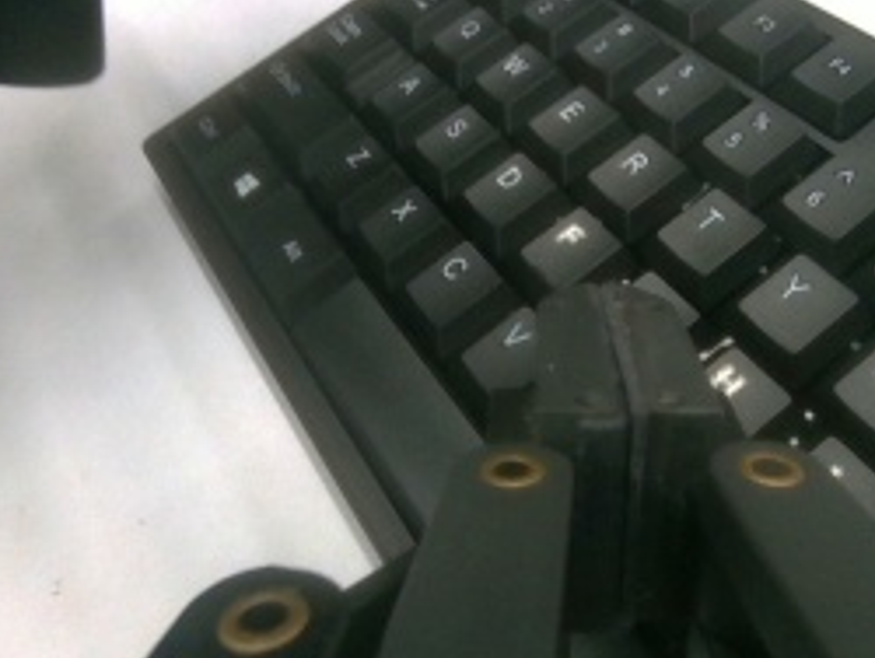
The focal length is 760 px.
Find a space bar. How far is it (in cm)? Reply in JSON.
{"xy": [400, 414], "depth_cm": 12.5}
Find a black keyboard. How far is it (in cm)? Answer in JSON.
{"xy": [575, 110], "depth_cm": 14.8}
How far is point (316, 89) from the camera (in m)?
0.17
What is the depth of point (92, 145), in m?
0.21
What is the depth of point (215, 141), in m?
0.17
